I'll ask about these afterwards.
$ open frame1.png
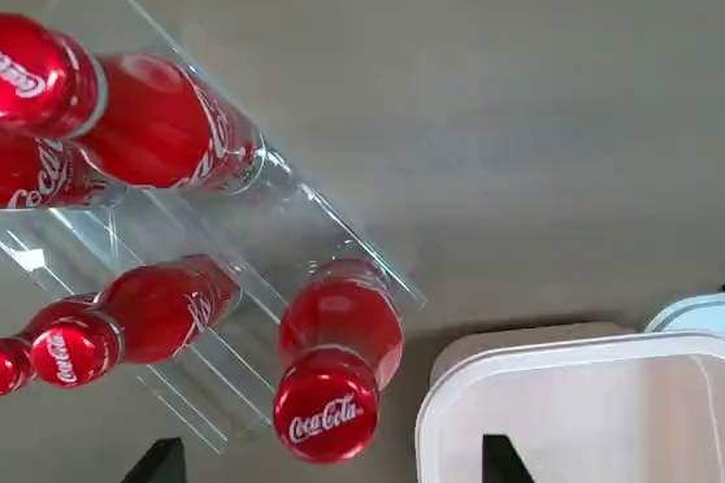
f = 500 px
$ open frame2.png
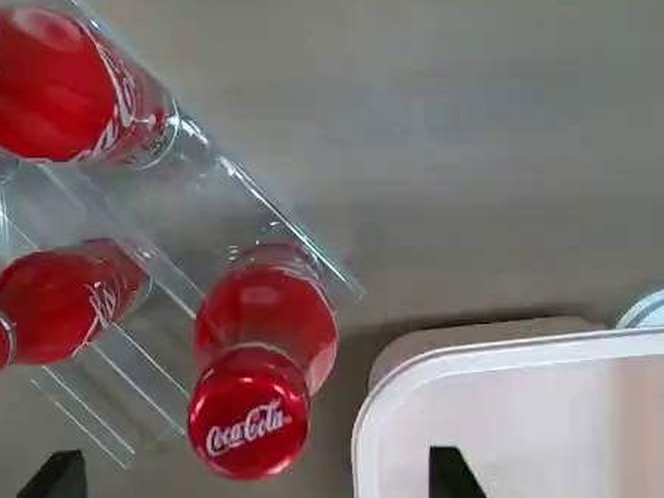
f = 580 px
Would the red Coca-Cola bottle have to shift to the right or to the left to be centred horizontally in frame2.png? Right.
